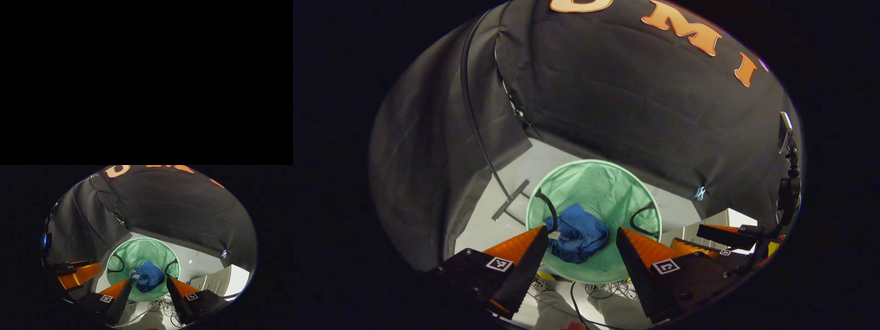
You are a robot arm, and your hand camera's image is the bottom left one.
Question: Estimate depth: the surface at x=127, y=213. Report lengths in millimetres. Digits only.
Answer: 750

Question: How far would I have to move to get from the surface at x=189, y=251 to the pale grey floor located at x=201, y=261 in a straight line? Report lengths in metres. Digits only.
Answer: 0.222

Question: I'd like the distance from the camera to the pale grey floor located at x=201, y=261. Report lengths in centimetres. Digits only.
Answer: 71.8

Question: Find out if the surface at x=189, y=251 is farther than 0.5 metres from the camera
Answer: yes

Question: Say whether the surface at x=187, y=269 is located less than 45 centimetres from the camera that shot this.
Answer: no

